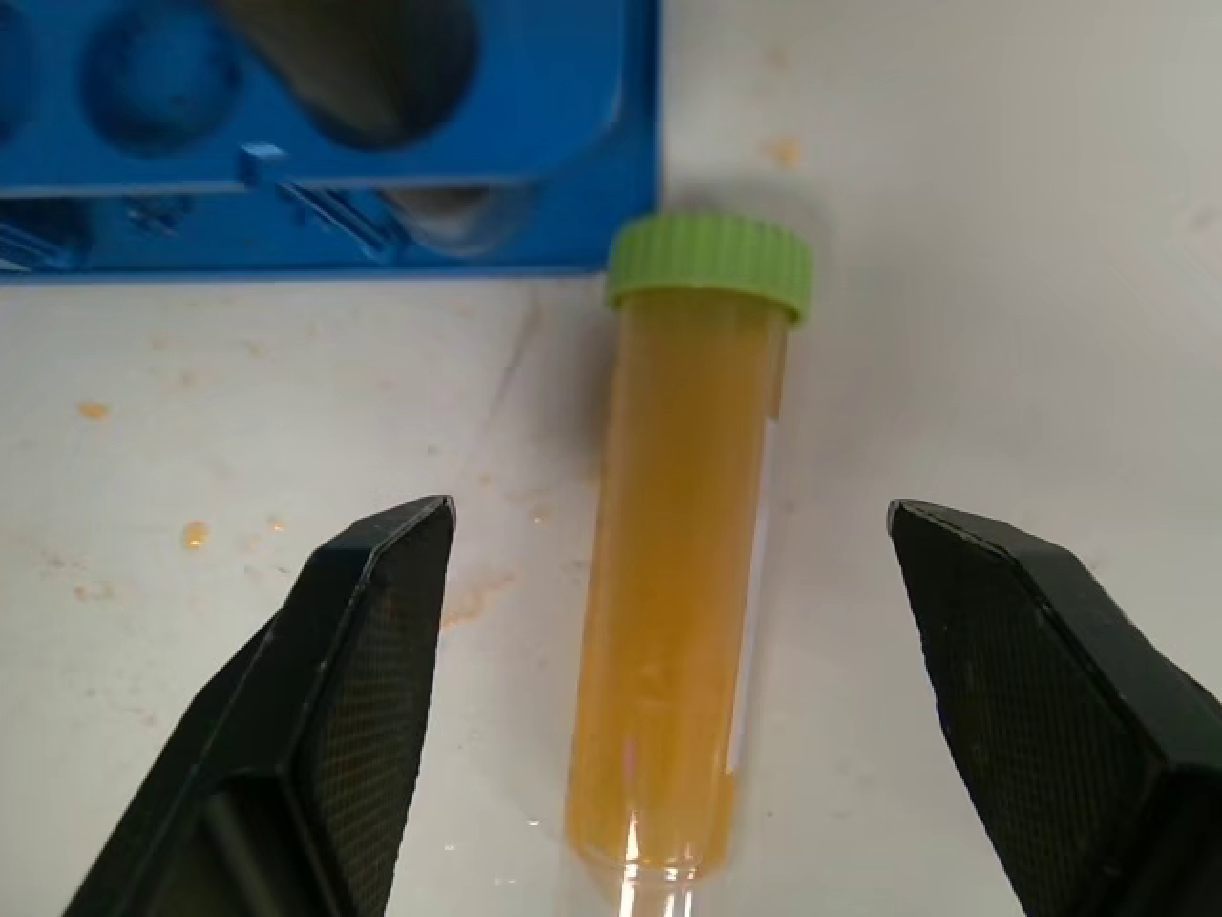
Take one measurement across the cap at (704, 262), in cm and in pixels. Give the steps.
Actual size ≈ 3.6 cm
Edge pixels: (612, 256), (812, 270)
Size in pixels = √((812 − 612)² + (270 − 256)²) = 200 px
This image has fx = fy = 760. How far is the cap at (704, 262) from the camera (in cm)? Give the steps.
Distance = focal length × actual size / size in pixels = 760 × 3.6 / 200 = 13.7 cm
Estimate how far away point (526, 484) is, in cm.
16.1
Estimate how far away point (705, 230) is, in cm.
12.8
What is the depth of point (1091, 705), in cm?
6.2
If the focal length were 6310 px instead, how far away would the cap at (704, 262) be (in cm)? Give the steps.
Distance = focal length × actual size / size in pixels = 6310 × 3.6 / 200 = 113.6 cm
